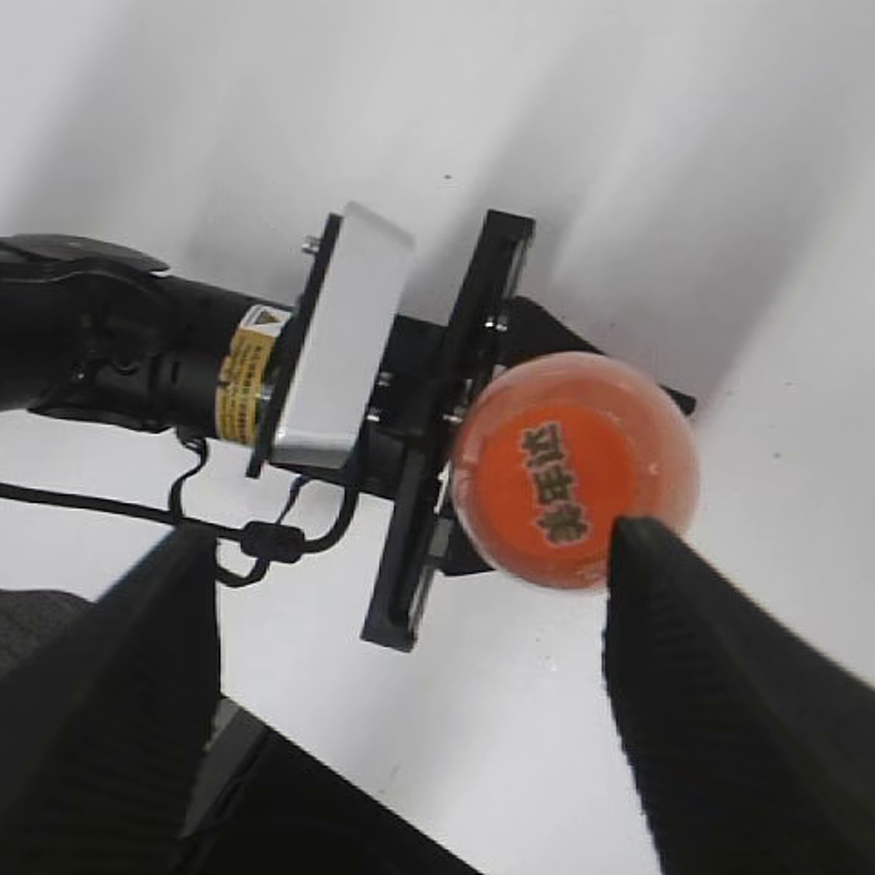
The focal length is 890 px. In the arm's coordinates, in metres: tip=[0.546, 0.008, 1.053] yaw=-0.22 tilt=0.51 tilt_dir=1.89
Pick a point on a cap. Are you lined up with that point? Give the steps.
Cap: at (571, 469)
Where the gripper would land: (483, 537)
Offset right in the image: about 0.018 m
Offset up in the image: about 0.013 m
Image right, in the arm's axes = (cos(yaw), sin(yaw)) = (cos(-0.22), sin(-0.22)) = (0.976, -0.218)
Image up, in the arm's axes = (-sin(yaw), cos(yaw)) = (0.218, 0.976)
Move = offset right * image right + offset up * image up = 0.018 * (0.976, -0.218) + 0.013 * (0.218, 0.976) = (0.020, 0.009) m
Goal = tip + move = (0.546, 0.008) + (0.020, 0.009) = (0.566, 0.017) m
Distance to move = sqrt(0.020^2 + 0.009^2) = 0.022 m
Lined up (within 0.02 m)? 0.022 >= 0.02, so no
